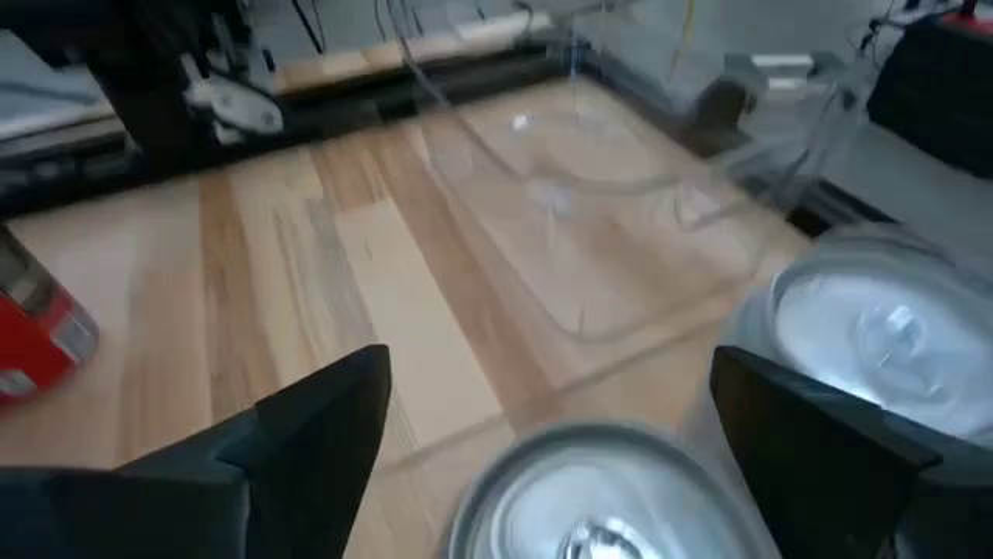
**Question:** If a perception system reported the can at (50, 334)'s side relative to the gripper in the camera view without error, which side would it report, right or left?
**Answer:** left

**Question:** Sliding the round aluminium lid at (880, 315) straight sideways in the image until it meets the can at (50, 334), which direction would it travel: left or right?
**Answer:** left

**Question:** Which way should I slide the picture under the crop box to centre the round aluminium lid at (880, 315), left or right?
**Answer:** left

